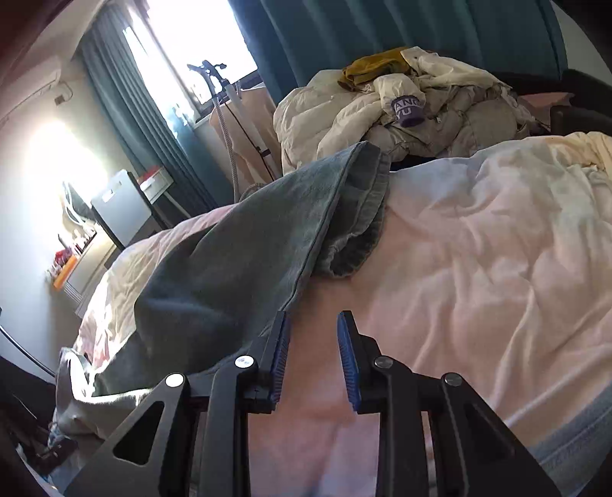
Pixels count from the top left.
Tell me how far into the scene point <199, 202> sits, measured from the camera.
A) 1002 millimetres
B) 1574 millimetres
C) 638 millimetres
B
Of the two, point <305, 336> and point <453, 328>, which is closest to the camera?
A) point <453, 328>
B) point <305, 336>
A
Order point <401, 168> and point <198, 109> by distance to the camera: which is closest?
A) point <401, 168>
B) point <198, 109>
A
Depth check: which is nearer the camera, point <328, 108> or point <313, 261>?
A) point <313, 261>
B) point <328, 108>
A
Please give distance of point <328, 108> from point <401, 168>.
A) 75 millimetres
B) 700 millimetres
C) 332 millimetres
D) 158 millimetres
C
